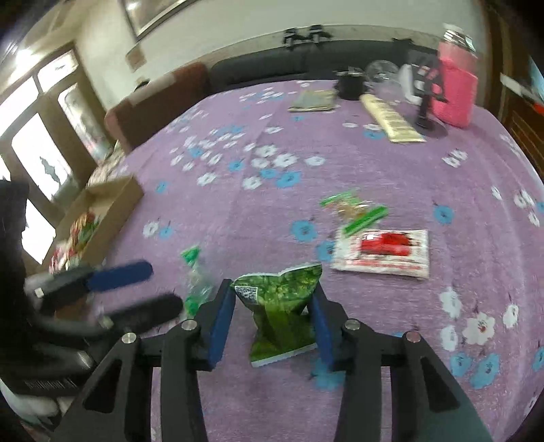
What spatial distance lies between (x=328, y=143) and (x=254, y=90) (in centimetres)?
40.1

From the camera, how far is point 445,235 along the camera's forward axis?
0.126 meters

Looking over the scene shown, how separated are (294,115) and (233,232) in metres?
0.250

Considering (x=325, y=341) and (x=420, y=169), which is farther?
(x=420, y=169)

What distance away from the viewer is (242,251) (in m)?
0.172

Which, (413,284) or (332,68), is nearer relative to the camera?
(413,284)

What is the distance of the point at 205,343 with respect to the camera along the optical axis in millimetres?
67

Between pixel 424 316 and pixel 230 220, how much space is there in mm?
181

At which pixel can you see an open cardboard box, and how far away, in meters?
[112,211], 0.223 meters

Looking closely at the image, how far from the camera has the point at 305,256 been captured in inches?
6.09

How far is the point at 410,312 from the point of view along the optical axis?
0.347 ft

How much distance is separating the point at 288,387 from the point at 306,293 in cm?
6.4

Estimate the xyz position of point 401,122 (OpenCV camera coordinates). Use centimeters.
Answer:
(17.9, -14.7, 21.7)

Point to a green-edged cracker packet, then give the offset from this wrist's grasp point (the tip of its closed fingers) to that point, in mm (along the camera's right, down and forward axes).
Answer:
(354, 209), offset (62, -52, 21)

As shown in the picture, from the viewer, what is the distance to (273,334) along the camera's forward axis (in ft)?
0.326

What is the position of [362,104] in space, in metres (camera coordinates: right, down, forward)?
(0.167, -0.230, 0.306)

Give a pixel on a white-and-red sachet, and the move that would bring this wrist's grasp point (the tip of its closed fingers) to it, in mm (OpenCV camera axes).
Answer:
(384, 253), offset (77, -20, -1)

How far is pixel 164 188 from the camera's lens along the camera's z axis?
273mm

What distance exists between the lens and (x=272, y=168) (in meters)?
0.229

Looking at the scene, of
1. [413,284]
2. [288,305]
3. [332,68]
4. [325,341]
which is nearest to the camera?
[325,341]
